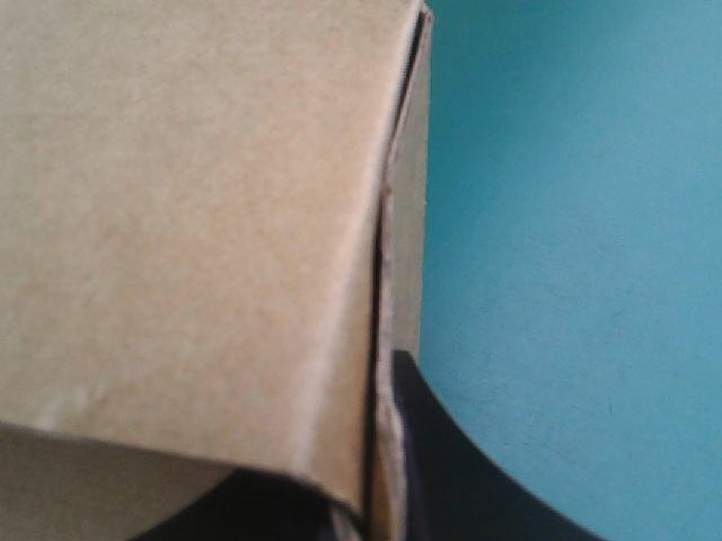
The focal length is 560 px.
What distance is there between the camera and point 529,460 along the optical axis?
0.235 m

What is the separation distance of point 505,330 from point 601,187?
0.303 feet

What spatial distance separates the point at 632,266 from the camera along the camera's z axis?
0.871 ft

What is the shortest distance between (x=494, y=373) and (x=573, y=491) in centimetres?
5.5

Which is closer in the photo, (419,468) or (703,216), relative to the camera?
(419,468)

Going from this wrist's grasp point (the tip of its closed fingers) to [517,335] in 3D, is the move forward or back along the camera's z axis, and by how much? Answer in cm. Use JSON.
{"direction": "forward", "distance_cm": 13.7}

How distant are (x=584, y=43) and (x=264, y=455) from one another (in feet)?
1.083

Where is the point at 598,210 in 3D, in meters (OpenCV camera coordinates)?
(0.120, -0.017, 0.281)

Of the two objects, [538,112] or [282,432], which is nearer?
[282,432]

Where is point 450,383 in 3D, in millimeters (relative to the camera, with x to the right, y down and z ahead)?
(41, 63, 254)

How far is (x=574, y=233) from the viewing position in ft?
0.911

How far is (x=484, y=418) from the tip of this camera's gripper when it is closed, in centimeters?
14.0

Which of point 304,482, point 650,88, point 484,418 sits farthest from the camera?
point 650,88

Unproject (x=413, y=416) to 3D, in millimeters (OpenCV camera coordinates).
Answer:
(9, 28, 90)

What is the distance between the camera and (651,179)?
0.932 ft

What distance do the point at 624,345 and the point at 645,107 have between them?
135 mm

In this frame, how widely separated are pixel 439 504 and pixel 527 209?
239 millimetres

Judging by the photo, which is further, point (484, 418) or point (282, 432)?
point (484, 418)

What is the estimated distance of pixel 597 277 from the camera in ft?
0.873

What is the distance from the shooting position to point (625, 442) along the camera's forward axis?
0.233m

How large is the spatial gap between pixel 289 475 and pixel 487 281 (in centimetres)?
21.9

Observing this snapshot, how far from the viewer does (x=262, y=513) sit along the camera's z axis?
64 mm

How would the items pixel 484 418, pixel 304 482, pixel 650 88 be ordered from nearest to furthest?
pixel 304 482 → pixel 484 418 → pixel 650 88

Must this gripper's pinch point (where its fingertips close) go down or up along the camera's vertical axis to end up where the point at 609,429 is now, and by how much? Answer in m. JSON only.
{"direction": "down", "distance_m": 0.046}

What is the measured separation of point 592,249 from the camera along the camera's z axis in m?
0.272

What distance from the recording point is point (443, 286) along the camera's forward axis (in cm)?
27.5

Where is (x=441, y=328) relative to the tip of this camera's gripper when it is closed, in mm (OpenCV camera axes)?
(38, 8, 144)
